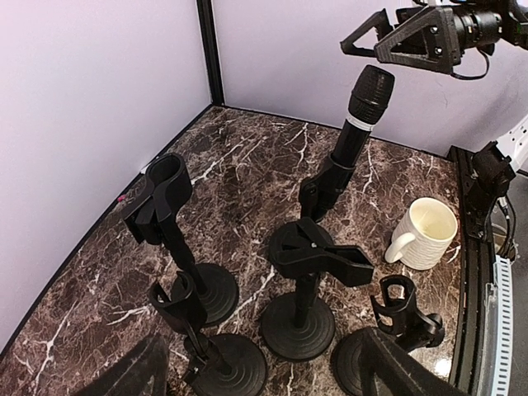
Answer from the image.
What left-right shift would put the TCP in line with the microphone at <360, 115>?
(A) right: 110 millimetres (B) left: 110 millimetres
A

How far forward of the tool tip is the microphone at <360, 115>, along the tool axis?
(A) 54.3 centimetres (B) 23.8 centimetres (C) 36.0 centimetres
B

